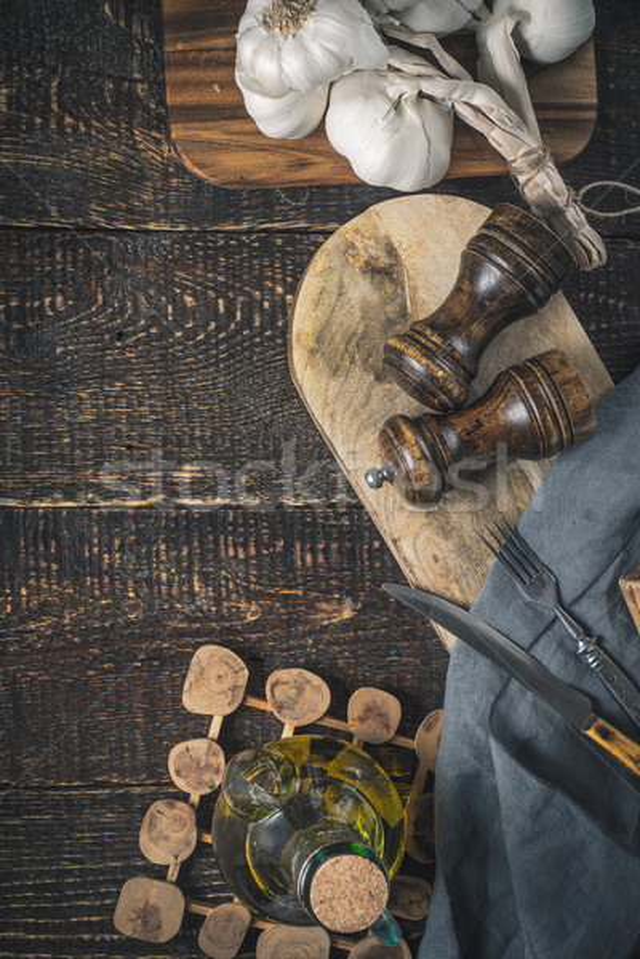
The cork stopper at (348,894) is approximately 3.2 cm in width.
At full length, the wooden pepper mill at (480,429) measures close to 11.3 cm.
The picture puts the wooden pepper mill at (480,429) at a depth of 62.1 cm.
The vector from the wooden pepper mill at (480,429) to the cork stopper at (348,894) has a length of 22.3 cm.
